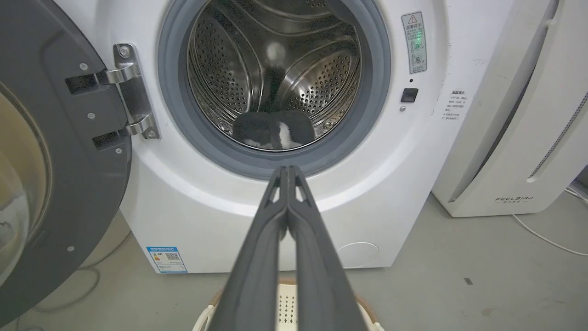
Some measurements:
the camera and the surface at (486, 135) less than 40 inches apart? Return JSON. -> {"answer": true}
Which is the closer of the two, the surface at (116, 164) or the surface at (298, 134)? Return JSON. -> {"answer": "surface at (116, 164)"}
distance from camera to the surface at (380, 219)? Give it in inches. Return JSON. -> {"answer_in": 18.9}
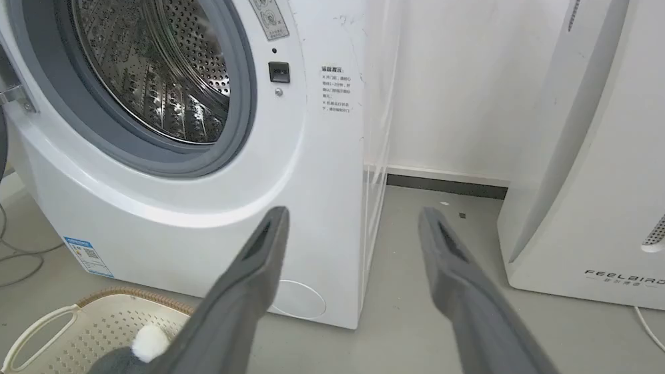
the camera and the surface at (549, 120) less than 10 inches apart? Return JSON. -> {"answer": false}
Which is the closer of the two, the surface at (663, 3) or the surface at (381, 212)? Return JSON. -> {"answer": "surface at (663, 3)"}
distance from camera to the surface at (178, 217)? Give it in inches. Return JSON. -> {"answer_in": 21.6}
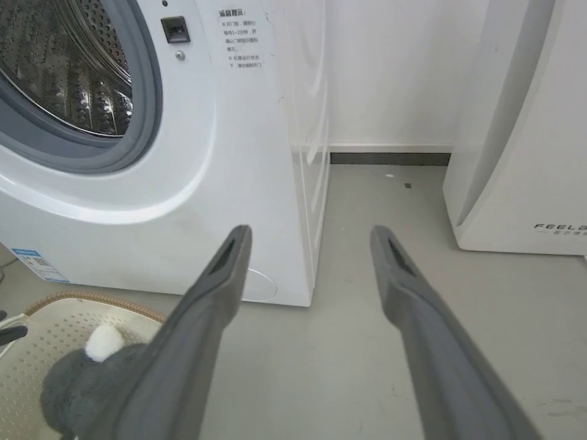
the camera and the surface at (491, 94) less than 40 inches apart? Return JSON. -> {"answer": true}
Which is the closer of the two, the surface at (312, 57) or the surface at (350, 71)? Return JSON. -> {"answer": "surface at (312, 57)"}
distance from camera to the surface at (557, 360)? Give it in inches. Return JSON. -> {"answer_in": 18.4}
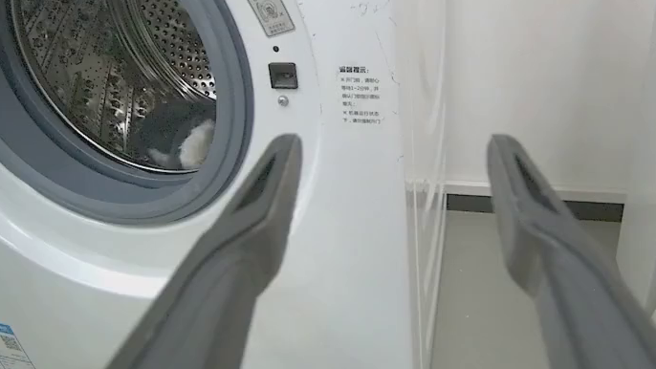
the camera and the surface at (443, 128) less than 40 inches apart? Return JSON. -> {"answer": true}
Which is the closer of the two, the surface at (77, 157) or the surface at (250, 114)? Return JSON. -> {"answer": "surface at (250, 114)"}
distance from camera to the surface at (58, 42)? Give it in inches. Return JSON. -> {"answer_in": 23.4}
